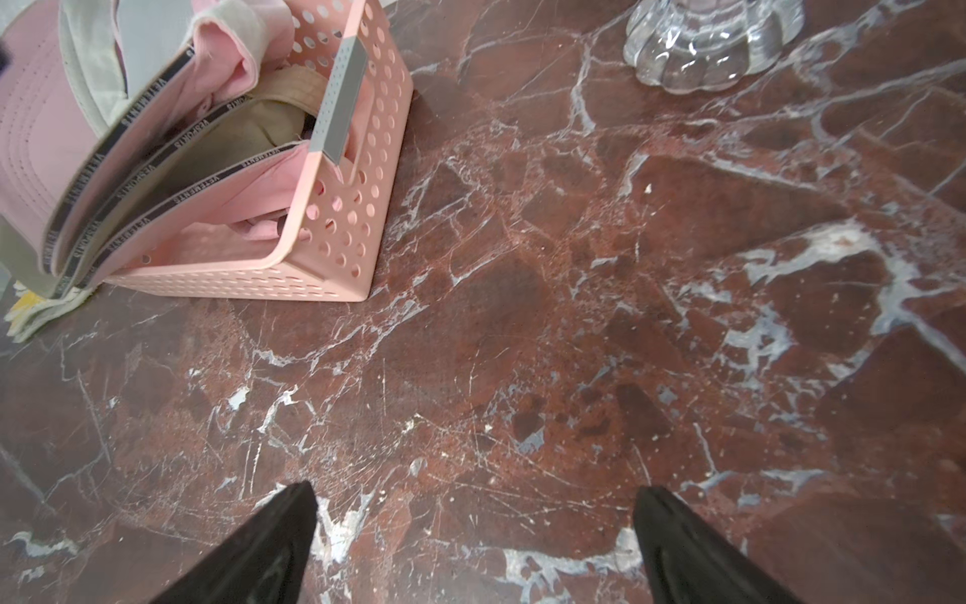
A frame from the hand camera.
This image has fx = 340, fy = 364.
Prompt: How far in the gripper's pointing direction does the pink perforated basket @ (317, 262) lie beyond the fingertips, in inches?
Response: 4.8 in

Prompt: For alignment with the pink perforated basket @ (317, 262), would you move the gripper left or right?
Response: left

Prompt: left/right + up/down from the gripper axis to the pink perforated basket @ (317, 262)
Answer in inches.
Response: 3.6 in left, then 0.8 in up

